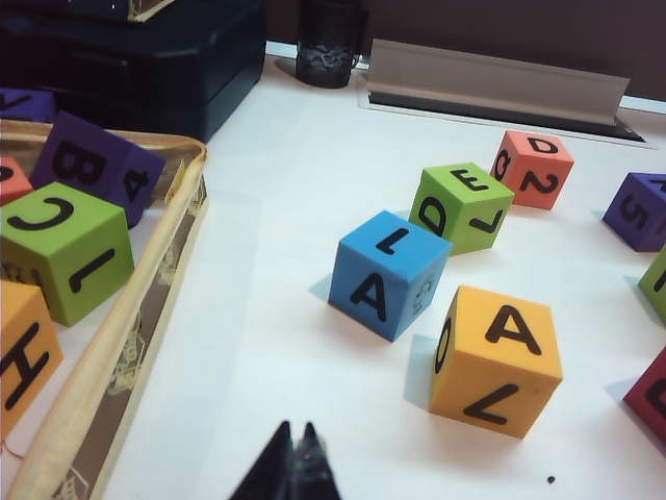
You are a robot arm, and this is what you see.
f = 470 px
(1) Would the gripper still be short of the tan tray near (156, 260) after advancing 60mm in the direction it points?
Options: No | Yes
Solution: Yes
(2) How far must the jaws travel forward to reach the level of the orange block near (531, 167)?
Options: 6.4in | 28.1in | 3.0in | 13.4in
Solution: 13.4in
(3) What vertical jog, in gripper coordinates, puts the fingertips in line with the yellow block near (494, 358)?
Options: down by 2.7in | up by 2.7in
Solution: down by 2.7in
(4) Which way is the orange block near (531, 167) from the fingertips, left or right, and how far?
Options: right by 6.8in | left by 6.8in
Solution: right by 6.8in
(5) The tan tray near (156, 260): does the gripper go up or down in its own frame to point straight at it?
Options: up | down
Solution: down
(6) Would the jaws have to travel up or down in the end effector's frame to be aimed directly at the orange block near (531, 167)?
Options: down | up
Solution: down
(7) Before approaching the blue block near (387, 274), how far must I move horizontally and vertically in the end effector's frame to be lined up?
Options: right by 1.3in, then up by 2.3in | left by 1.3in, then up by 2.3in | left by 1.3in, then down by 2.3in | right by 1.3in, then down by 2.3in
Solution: right by 1.3in, then down by 2.3in
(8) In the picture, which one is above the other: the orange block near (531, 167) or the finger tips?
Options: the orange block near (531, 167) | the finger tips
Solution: the orange block near (531, 167)
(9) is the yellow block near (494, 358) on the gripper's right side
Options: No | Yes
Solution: Yes
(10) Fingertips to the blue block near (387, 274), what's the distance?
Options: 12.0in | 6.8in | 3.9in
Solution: 6.8in
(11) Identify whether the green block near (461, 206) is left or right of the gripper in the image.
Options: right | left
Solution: right
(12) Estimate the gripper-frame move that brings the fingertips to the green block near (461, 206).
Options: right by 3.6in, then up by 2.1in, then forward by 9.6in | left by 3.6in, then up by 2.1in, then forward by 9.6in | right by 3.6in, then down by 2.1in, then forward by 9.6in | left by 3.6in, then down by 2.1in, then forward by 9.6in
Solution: right by 3.6in, then down by 2.1in, then forward by 9.6in
